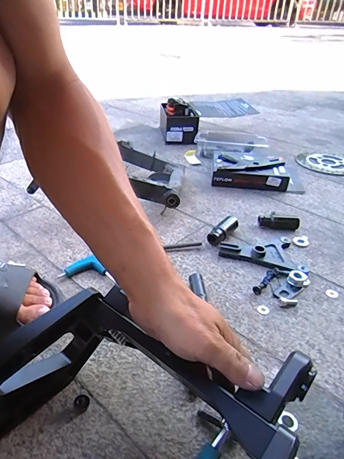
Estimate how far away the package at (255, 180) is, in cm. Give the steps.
Edges: (211, 175), (289, 181)
True size ≈ 18.8 cm
Apparent size = √((289 - 211)² + (181 - 175)²) = 78 px
Focal length ≈ 340 px
Depth = focal length · true size / apparent size = 340 · 18.8 / 78 = 81.9 cm
